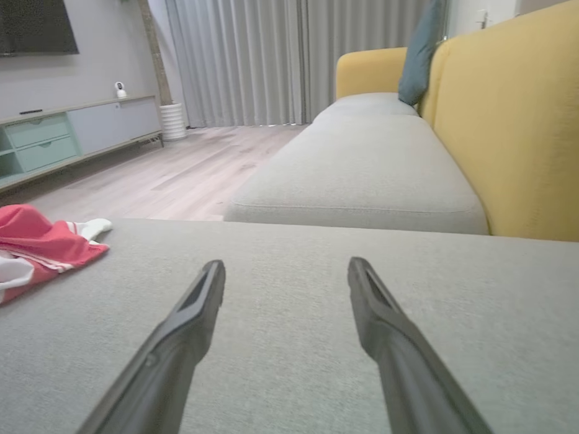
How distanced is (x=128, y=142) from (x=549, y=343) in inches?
120.44

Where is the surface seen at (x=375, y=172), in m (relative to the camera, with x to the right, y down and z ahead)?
(0.194, -0.100, 0.710)

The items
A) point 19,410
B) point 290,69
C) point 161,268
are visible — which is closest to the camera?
point 19,410

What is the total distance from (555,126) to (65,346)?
67.8 cm

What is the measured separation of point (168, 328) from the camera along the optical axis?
3.03 inches

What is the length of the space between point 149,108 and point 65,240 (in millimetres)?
2954

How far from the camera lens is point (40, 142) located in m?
1.981

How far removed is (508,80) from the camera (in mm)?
609

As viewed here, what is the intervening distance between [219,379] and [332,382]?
0.087 m

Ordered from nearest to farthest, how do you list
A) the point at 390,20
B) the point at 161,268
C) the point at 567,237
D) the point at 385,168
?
the point at 161,268
the point at 567,237
the point at 385,168
the point at 390,20

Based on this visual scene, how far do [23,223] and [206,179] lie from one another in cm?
169.7

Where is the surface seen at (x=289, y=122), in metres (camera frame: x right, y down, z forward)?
(-0.004, -1.154, 3.866)

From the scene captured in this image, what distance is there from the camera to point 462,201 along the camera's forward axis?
61.1cm

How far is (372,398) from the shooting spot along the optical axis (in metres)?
0.203

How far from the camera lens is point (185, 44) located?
150.92 inches

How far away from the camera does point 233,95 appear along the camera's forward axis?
12.883ft

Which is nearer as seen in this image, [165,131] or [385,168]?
[385,168]

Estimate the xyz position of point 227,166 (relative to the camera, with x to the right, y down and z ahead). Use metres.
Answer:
(-0.464, -0.374, 2.310)

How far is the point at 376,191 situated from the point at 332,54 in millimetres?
3340

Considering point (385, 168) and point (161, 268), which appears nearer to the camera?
point (161, 268)

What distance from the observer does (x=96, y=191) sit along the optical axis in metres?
1.983

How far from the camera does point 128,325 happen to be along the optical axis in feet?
0.949

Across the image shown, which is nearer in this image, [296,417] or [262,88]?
[296,417]
